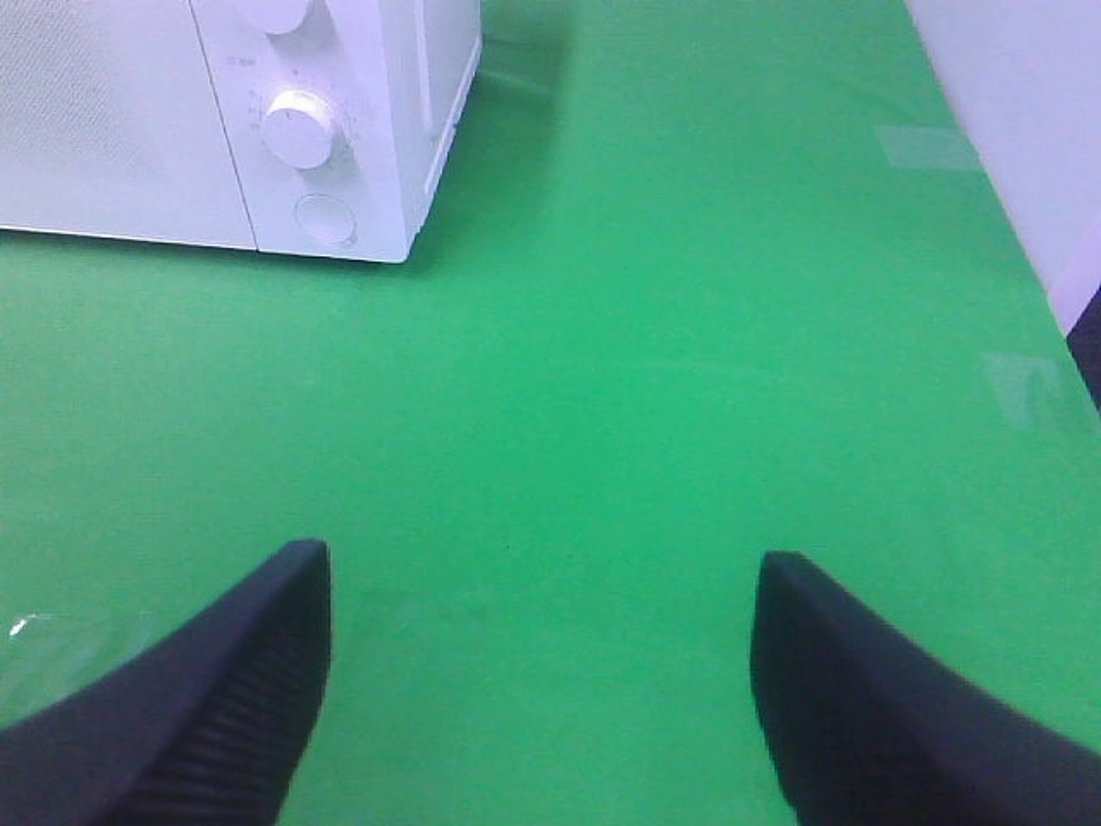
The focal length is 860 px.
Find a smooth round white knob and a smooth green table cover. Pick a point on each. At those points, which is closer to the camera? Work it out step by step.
Smooth round white knob: pixel (300, 129), depth ≈ 44.1 cm
Smooth green table cover: pixel (690, 331), depth ≈ 51.2 cm
Comparison: 44.1 < 51.2
Closer to the camera: smooth round white knob
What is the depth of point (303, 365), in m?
0.485
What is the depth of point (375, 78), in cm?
43.4
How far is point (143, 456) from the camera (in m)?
0.439
